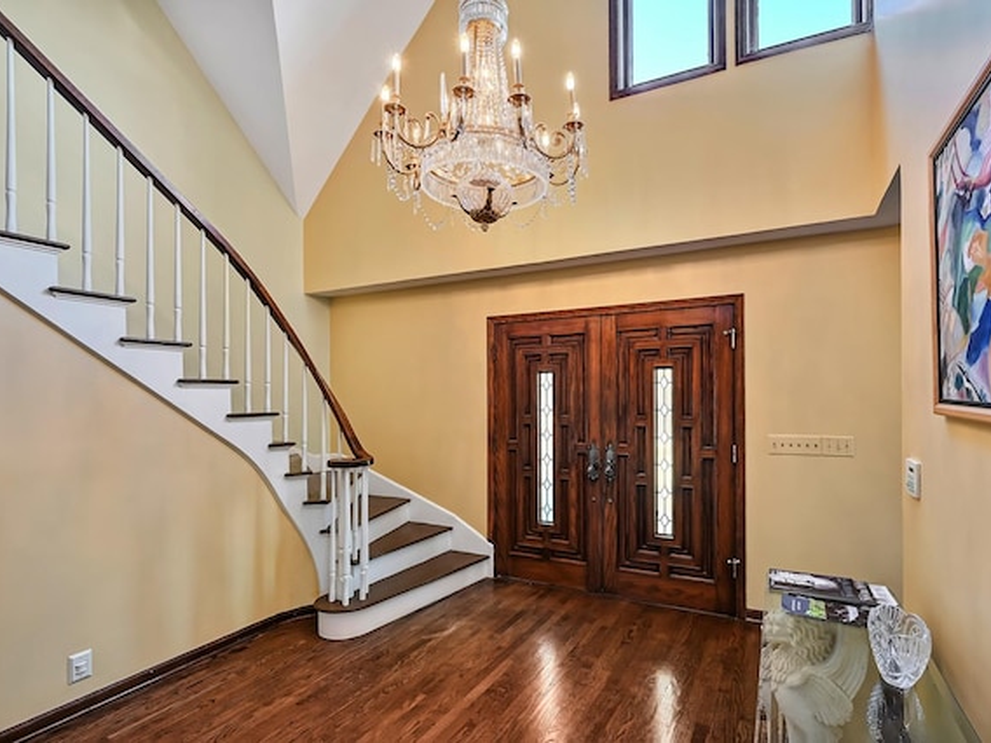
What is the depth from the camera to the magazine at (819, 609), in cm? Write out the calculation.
Opposite edges: (780, 601), (867, 617)
True size across the line of sight ≈ 30.2 cm
Size in the image = √((867 − 780)² + (617 − 601)²) = 88 px
Focal length ≈ 540 px
Distance from the camera = focal length × true size ÷ size in the image = 540 × 30.2 ÷ 88 = 185.3 cm
